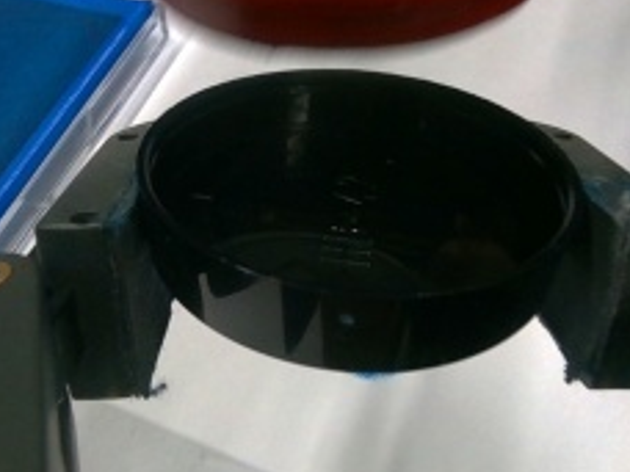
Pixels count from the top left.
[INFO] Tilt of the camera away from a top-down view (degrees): 30 deg
